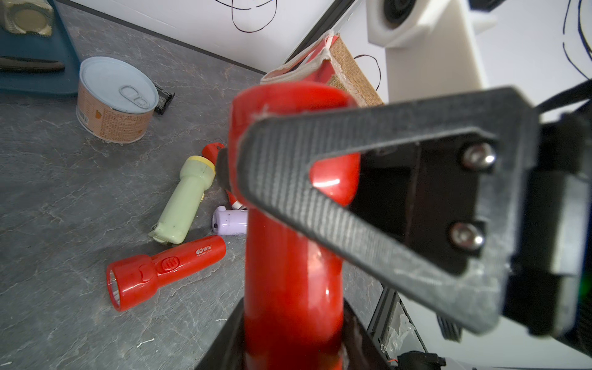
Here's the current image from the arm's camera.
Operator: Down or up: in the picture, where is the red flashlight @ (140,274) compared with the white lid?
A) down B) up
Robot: A
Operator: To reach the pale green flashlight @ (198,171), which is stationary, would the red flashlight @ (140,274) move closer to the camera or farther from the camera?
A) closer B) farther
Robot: B
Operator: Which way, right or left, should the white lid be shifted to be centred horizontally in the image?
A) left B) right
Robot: B
